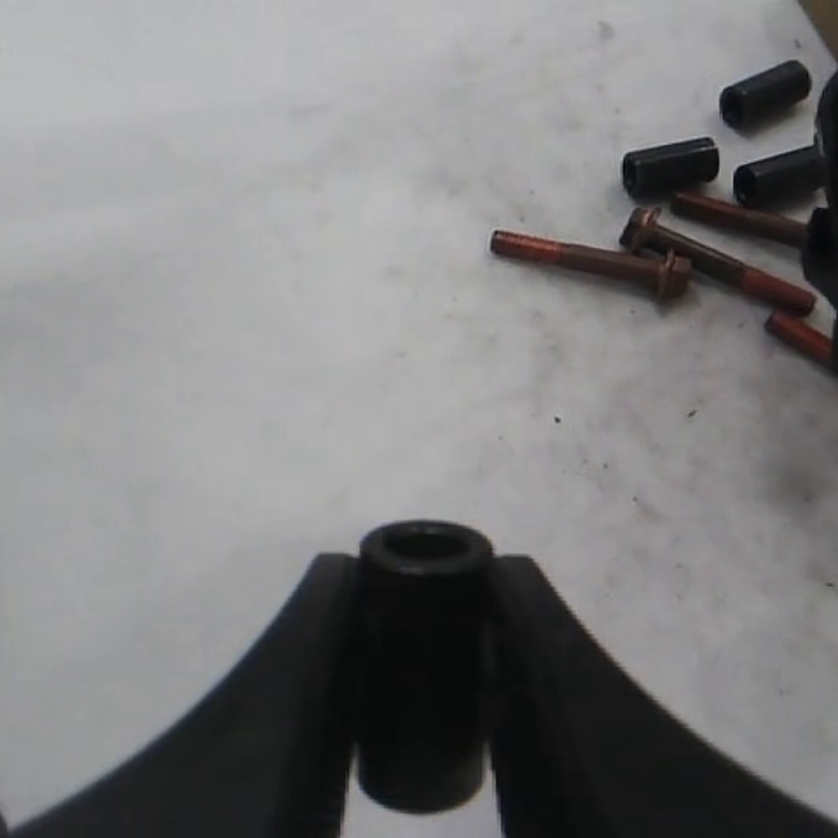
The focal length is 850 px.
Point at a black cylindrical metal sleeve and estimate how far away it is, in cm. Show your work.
Position in the image: (423, 611)
Opposite edges: (363, 666), (483, 669)
Span in pixels = √((483 − 363)² + (669 − 666)²) = 120 px
Physical span ≈ 1.5 cm
Distance = focal length × physical span ÷ span in pixels = 850 × 1.5 ÷ 120 = 10.6 cm
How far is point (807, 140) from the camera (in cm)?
36.4
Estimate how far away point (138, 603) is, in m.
0.271
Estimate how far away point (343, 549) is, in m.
0.280
